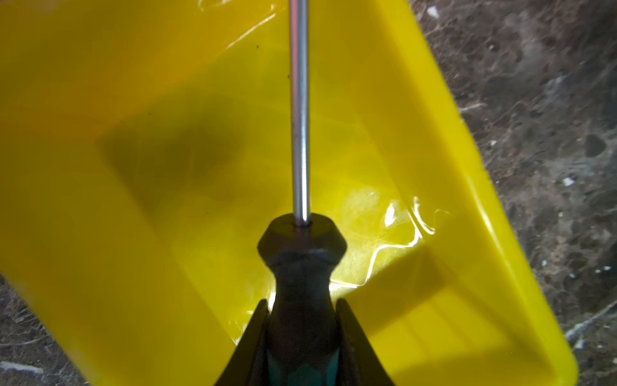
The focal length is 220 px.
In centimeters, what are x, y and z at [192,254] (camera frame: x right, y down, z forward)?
(-7.6, 3.8, 14.2)

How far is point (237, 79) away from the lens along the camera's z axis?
5.10 inches

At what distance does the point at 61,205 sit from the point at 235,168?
82 mm

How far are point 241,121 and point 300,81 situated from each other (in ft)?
0.252

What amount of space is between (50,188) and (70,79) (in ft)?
0.158

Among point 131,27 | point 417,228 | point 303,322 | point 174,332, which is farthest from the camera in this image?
point 417,228

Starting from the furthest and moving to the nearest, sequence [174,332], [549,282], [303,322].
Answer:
[549,282], [174,332], [303,322]

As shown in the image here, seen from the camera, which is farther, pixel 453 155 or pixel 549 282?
pixel 549 282

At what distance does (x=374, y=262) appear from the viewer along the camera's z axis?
0.498 feet

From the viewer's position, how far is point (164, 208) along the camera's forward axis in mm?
138

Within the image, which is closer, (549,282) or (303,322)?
(303,322)

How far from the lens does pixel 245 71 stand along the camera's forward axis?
0.424 ft

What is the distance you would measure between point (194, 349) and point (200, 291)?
0.032 meters

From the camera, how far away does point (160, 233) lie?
140 mm

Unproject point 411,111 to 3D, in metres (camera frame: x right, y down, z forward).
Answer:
(0.038, -0.029, 0.081)

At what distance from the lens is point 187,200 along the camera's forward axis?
0.452 feet

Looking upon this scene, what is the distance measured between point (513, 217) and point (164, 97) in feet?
0.831

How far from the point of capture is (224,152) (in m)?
0.136

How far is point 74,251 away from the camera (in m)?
0.096

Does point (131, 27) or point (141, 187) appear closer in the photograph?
point (131, 27)

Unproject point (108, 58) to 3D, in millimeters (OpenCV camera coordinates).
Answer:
(-92, -58, 97)

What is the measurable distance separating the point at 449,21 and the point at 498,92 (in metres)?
0.058

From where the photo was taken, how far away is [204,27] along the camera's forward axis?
11.2cm
